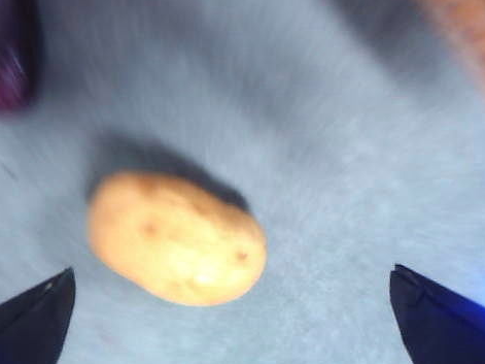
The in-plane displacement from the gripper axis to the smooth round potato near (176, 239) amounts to 27 mm left and 28 mm down.
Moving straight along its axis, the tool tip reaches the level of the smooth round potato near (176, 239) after 83 mm.
